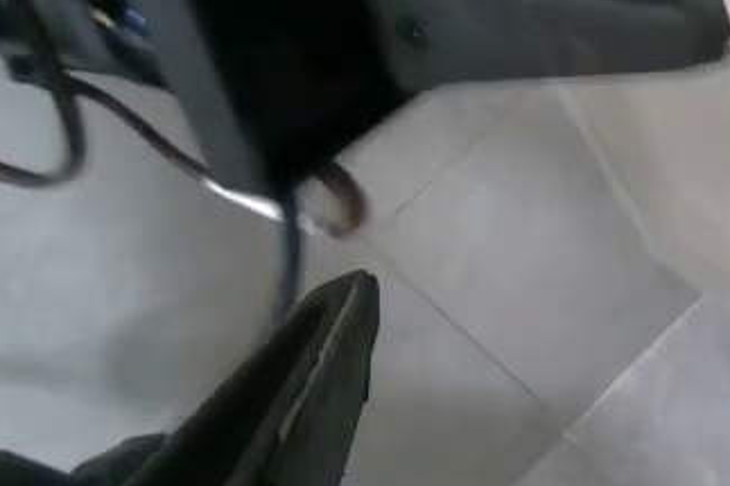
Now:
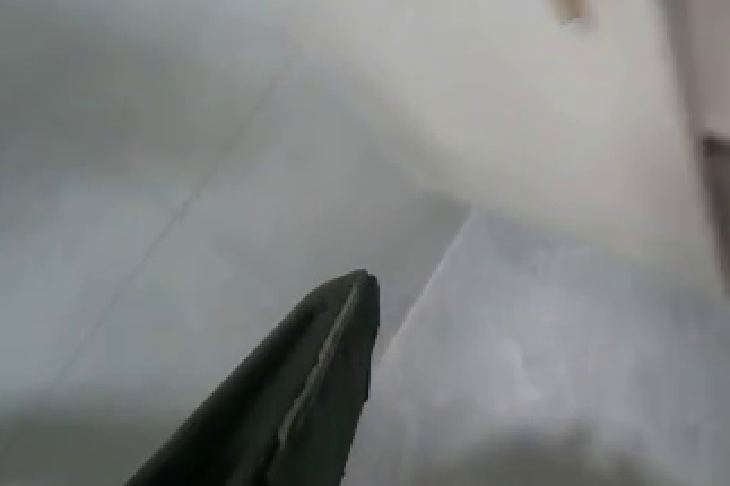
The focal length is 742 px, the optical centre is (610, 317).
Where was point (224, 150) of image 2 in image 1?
[422, 174]
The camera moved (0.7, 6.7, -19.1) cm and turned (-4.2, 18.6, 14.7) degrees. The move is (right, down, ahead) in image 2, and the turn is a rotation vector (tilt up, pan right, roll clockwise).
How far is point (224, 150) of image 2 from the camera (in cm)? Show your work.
In image 1: (422, 174)
Lens distortion: small
With the camera's turn undone = (422, 174) rotated by (4.2, -18.6, -14.7) degrees = (82, 185)
Shift in x = 82 − 224 = -142 px
Pixels from centre = 82 − 610 = -528 px
Depth = (focal length × move right − pixels from centre × move ahead) ÷ shift = (742 × 0.7 − (-528) × (-19.1)) ÷ (-142) = (519.4 − 10084.8) ÷ (-142) = -9565.4 ÷ (-142) = 67.4 cm
